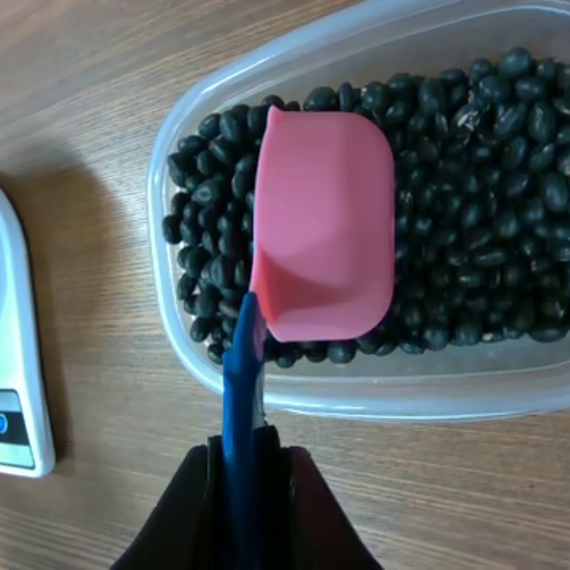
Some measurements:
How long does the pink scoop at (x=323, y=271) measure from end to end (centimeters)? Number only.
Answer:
6.4
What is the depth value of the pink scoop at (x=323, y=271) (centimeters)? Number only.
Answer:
13.7
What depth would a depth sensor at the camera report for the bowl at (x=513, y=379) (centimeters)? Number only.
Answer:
13.7
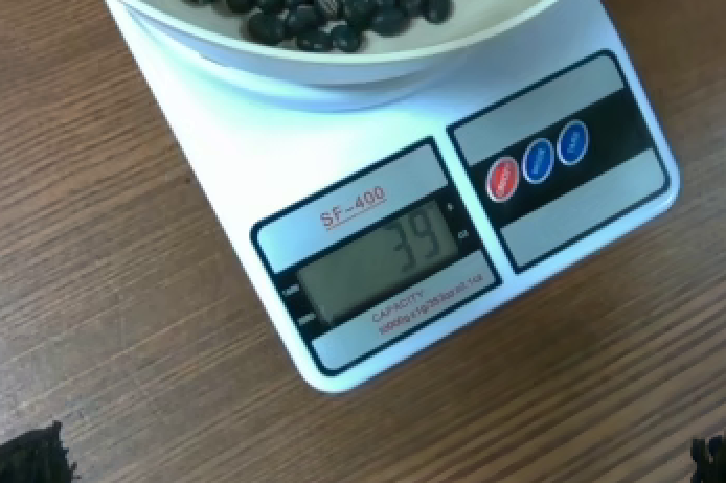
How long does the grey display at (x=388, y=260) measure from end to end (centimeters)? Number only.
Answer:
5.1
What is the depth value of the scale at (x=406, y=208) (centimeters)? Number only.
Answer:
22.5
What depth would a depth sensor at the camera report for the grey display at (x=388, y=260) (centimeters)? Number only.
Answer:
22.5
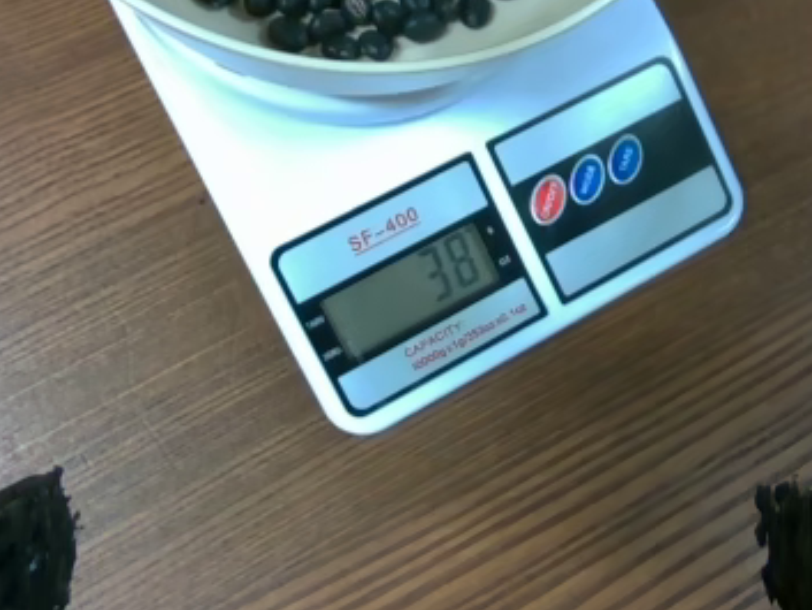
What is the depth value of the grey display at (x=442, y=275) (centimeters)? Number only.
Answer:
22.5
